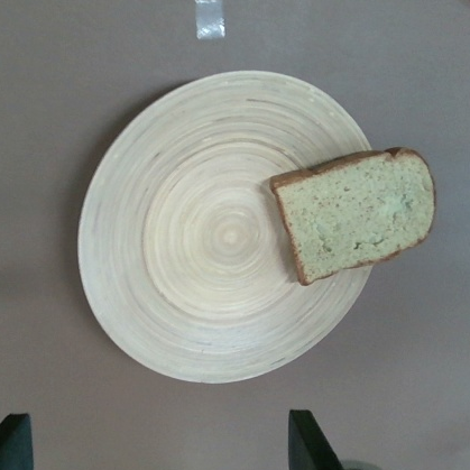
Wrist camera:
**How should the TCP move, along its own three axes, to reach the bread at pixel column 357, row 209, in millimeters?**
Right 169 millimeters, then up 85 millimeters, then forward 257 millimeters.

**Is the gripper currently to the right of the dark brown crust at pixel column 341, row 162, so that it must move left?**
No.

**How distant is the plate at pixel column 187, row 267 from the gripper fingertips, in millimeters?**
Roughly 271 millimeters.

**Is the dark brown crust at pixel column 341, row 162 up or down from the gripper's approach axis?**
Up.

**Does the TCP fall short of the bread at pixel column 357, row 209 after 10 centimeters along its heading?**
Yes.

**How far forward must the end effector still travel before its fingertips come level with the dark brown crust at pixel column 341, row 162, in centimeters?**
Roughly 24.9 centimeters.

